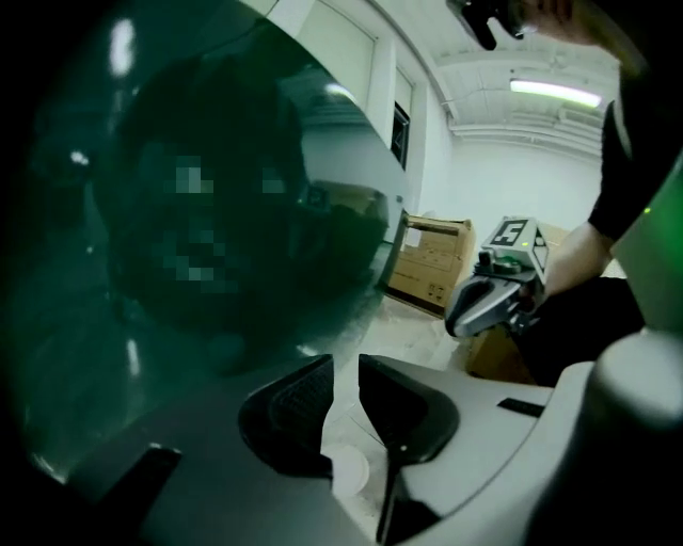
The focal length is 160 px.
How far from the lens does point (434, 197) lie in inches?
75.72

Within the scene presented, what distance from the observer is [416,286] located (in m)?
0.90

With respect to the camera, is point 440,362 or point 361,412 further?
point 440,362

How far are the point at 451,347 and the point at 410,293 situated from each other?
1.357 ft

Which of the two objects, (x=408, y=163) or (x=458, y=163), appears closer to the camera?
(x=408, y=163)

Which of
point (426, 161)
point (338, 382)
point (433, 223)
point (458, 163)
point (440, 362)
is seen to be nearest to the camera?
point (338, 382)

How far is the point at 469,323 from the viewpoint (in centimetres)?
15.4

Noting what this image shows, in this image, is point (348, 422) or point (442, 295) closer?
point (348, 422)

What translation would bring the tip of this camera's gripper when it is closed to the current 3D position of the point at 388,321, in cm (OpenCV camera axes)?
(21.9, 18.4, 66.1)

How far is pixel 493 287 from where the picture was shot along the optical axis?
0.17 metres

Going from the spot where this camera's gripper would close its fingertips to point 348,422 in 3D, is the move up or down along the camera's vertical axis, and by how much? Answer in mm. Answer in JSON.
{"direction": "down", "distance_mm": 308}

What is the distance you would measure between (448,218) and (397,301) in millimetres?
2404

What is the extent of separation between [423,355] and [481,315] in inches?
19.29

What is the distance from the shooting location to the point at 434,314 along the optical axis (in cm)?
83.3

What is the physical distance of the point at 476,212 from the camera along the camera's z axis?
216.5 centimetres

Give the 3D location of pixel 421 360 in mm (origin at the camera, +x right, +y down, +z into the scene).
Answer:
(280, 315, 510)

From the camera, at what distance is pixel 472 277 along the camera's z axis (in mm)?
217

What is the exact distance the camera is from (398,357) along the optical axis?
0.53m

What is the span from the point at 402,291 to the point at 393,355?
516 mm

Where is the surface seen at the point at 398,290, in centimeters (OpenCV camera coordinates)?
(35.4, 10.7, 100.4)

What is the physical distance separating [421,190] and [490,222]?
1.61 metres

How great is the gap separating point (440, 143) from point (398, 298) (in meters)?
2.36

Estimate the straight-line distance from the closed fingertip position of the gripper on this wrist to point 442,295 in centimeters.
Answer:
86.5

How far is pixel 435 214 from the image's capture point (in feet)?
3.53

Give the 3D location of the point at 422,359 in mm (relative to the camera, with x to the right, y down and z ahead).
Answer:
(287, 314, 515)

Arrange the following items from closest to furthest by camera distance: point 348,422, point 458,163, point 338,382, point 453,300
point 453,300
point 348,422
point 338,382
point 458,163
